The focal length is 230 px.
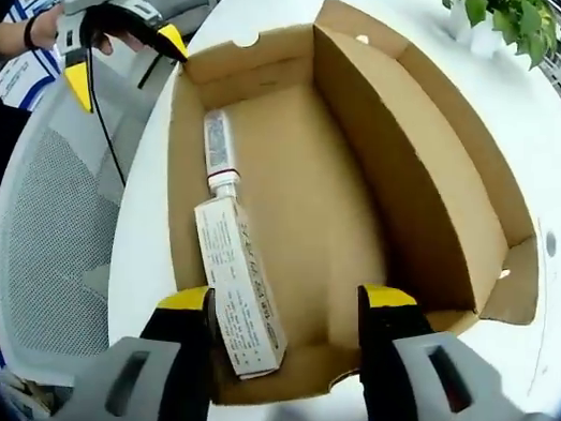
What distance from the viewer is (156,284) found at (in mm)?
197

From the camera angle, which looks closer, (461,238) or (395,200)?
(461,238)

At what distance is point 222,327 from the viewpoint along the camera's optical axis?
11.7 centimetres

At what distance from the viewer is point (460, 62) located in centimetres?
25.7

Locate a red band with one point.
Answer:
(222,173)

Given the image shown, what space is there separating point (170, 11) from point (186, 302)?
6.762 ft

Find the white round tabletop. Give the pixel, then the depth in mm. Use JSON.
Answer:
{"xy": [145, 226], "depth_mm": 220}

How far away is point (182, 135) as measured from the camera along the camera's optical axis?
0.168 m

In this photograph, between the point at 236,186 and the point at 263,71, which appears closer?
the point at 236,186

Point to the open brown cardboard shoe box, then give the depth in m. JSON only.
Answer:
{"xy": [413, 167], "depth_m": 0.122}

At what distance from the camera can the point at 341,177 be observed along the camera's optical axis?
0.207 m

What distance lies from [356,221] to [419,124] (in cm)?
9.8

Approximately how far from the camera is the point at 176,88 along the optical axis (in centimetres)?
16.7

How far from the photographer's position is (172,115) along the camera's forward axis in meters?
0.154

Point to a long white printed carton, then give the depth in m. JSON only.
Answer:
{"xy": [239, 291], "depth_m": 0.125}

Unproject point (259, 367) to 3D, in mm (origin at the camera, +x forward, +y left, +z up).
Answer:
(107, 13, -92)

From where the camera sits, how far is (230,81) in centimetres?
22.4

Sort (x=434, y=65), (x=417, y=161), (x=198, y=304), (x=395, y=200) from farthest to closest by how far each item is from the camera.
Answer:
(x=434, y=65) → (x=395, y=200) → (x=417, y=161) → (x=198, y=304)

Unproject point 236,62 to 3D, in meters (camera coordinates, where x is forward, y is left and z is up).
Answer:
(0.201, 0.049, 0.157)

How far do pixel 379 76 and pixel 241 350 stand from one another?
0.225 meters

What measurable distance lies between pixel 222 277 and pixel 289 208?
9.6 cm
